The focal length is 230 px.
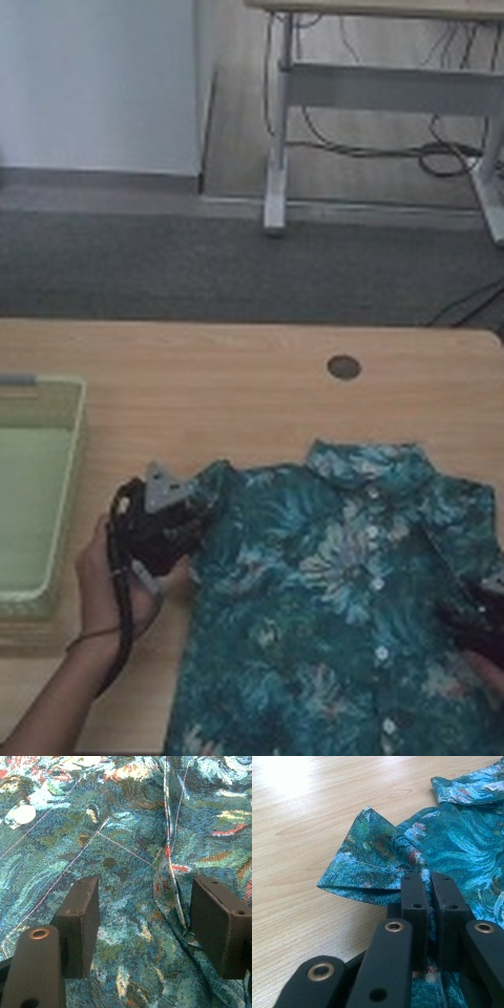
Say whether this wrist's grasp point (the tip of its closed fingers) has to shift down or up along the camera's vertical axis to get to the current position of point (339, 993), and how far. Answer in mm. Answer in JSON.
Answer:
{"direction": "down", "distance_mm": 21}

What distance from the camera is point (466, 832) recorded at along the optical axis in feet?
0.629

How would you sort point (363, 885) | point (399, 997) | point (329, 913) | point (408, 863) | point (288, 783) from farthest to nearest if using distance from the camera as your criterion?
1. point (288, 783)
2. point (329, 913)
3. point (408, 863)
4. point (363, 885)
5. point (399, 997)

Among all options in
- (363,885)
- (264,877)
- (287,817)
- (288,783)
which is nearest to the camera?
(363,885)

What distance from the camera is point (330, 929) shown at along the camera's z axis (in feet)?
0.550

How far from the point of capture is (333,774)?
0.951 ft

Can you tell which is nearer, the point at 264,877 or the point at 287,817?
the point at 264,877

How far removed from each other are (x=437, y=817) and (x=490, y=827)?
5.4 centimetres

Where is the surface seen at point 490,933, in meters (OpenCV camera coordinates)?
(0.034, 0.016, 0.066)

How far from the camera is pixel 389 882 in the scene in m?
0.126

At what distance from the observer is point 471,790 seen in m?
0.236

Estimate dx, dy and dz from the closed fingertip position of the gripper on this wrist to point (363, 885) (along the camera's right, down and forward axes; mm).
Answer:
(-30, -5, 12)

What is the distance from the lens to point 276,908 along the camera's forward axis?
0.587 ft

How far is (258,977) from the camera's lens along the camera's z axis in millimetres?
150

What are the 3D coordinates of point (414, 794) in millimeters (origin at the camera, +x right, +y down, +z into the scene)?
(43, -104, 266)

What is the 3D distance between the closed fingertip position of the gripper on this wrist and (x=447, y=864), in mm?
73

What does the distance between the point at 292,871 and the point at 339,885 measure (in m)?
0.092

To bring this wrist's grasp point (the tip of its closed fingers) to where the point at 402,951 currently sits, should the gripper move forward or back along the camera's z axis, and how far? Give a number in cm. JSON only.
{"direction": "back", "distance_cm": 5.0}

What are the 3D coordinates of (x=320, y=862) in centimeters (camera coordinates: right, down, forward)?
(-4.9, -1.7, 20.5)

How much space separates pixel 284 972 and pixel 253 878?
8.7 centimetres

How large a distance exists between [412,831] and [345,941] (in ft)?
0.351

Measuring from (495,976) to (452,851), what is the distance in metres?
0.141

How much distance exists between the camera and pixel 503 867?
0.173 meters

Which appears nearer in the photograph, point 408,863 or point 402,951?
point 402,951

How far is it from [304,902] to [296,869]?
3.5 cm

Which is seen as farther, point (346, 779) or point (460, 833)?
point (346, 779)

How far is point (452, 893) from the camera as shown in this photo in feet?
0.288
